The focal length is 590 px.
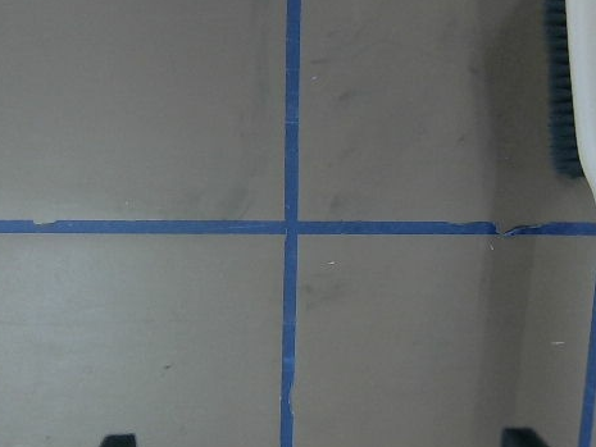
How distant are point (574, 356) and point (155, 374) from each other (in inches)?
12.89

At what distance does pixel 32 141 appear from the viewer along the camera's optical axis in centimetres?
42.4

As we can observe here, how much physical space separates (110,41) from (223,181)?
12.7 centimetres

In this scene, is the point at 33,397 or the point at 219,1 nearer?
the point at 219,1

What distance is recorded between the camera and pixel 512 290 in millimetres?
460

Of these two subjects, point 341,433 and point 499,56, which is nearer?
point 499,56

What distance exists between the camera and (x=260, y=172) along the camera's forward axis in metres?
0.436

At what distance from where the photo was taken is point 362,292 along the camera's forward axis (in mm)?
454

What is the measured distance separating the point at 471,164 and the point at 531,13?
11.4 cm

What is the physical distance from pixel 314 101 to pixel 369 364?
205 millimetres

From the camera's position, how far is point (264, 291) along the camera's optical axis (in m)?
0.450

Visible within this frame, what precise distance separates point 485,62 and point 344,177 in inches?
5.13

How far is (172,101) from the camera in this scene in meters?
0.425

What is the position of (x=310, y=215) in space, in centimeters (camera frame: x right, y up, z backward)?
(0.9, 0.6, -44.3)

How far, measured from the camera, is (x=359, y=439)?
0.472m

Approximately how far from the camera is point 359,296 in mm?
454

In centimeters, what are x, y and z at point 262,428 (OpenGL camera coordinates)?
(-2.8, -16.2, -46.7)

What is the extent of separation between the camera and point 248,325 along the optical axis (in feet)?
1.488

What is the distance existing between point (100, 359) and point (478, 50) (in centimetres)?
36.4

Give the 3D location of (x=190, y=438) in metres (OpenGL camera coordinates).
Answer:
(-0.085, -0.170, -0.465)
